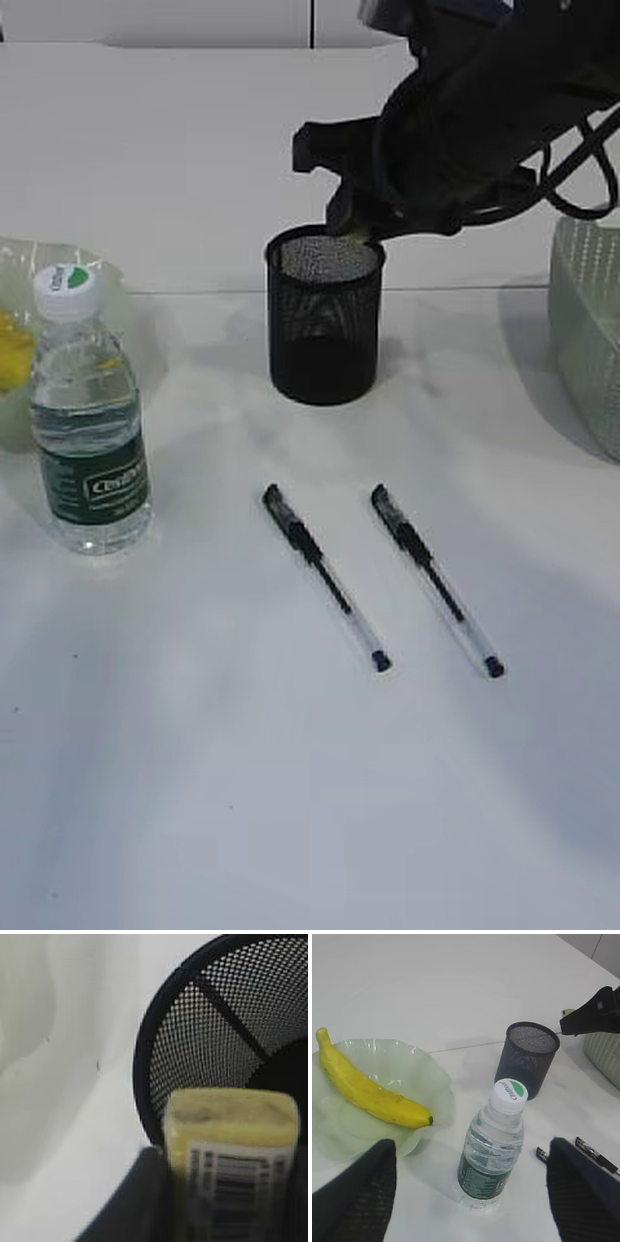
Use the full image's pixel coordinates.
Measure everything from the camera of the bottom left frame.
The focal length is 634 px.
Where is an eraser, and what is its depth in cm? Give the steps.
Pixel: (232, 1180)
Edge pixels: (175, 1183), (286, 1183)
Apparent span = 286 − 175 = 111 px
Real span ≈ 1.8 cm
Depth = focal length × real span / apparent span = 634 × 1.8 / 111 = 10.3 cm
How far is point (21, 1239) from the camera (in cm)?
29.3
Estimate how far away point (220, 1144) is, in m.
0.102
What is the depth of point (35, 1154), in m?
0.306
